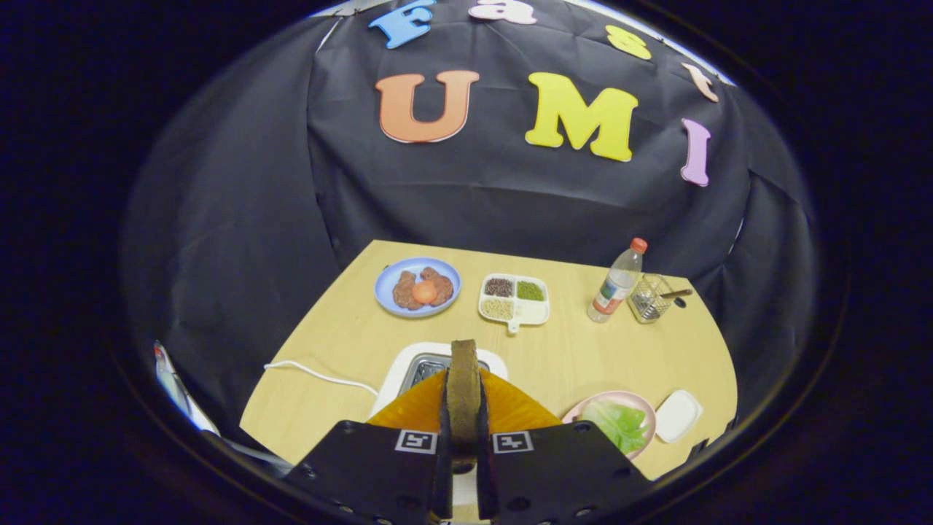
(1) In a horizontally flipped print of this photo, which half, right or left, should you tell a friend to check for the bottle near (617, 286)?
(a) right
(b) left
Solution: (b) left
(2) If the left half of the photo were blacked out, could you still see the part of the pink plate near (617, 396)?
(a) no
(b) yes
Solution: (b) yes
